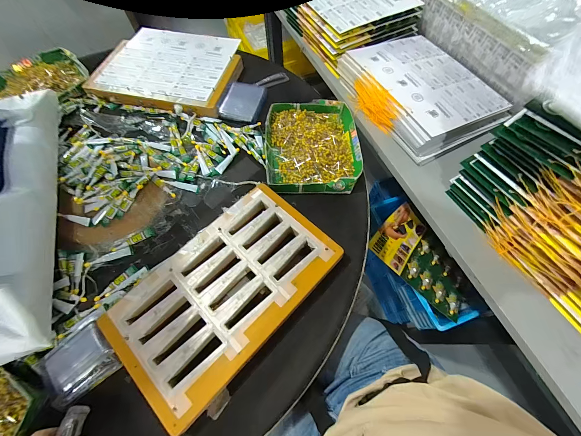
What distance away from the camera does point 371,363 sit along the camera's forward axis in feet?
1.543

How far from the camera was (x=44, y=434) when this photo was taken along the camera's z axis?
368mm

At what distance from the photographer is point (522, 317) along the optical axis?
1.494ft

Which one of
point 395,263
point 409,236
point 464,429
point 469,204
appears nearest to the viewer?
point 464,429

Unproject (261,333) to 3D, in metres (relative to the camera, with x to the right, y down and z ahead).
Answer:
(-0.048, 0.189, 0.426)

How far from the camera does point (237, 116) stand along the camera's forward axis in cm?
68.8

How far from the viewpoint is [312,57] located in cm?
80.8

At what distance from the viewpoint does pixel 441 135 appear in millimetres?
589

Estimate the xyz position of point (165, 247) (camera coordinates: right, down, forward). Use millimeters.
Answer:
(-264, 61, 547)

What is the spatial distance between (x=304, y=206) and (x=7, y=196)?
0.579 m

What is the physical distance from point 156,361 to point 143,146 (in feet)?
1.656

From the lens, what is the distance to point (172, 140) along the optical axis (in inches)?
26.29

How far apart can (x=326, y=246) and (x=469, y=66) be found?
2.200 ft

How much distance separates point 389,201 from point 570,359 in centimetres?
47.8

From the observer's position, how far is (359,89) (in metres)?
0.674

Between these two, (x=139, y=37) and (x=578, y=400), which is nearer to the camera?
(x=578, y=400)

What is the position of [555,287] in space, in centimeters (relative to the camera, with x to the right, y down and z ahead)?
(46.9, 12.3, 45.9)

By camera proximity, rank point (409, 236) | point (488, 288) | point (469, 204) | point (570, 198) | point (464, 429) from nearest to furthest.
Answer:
point (464, 429) < point (570, 198) < point (488, 288) < point (469, 204) < point (409, 236)

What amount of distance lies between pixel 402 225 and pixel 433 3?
2.076ft

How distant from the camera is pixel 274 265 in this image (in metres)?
0.475

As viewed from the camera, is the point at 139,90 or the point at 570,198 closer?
the point at 570,198

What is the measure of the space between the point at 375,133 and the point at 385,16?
0.343m

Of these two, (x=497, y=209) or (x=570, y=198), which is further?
(x=497, y=209)
